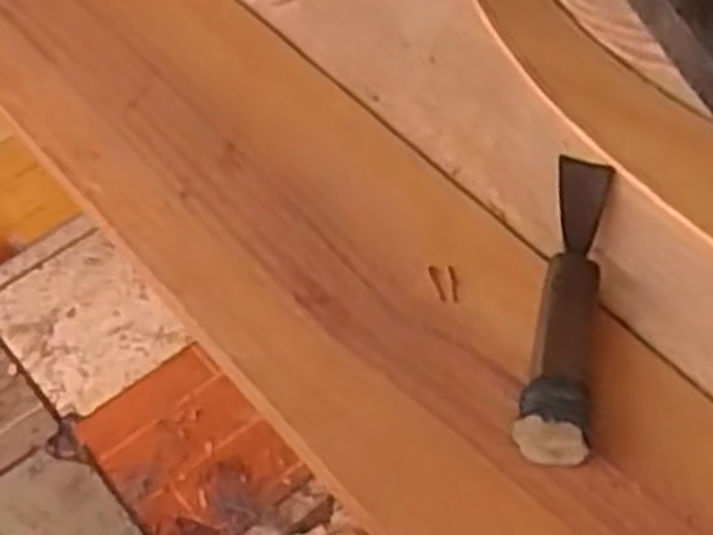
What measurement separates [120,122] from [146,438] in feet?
3.121

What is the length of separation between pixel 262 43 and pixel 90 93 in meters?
0.124

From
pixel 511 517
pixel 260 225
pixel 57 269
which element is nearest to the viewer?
pixel 511 517

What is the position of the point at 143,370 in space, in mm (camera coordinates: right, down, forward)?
(-336, 162, 1610)

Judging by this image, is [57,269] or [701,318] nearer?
[701,318]

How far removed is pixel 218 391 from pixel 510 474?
1.095 m

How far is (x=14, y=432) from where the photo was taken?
1.527 m

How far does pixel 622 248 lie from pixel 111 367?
116.2 cm

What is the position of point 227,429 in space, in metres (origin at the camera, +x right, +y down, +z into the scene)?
(-0.195, 0.245, 1.540)

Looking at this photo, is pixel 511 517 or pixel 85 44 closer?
pixel 511 517

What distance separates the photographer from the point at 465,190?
2.117ft

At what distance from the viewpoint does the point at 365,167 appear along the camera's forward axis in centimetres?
65.1

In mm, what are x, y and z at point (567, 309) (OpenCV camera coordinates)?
(119, 23, 568)

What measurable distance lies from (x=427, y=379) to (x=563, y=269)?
0.100 metres

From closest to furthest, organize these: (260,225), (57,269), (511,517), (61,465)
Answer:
1. (511,517)
2. (260,225)
3. (61,465)
4. (57,269)

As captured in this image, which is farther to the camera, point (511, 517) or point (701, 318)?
point (701, 318)

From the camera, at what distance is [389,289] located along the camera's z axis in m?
0.596

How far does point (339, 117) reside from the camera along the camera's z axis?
0.678m

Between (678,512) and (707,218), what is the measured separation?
0.642 feet

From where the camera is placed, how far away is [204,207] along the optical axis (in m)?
0.640

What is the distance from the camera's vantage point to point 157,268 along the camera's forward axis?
1.994ft

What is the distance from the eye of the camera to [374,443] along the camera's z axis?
0.532m

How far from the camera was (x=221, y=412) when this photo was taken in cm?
155.4
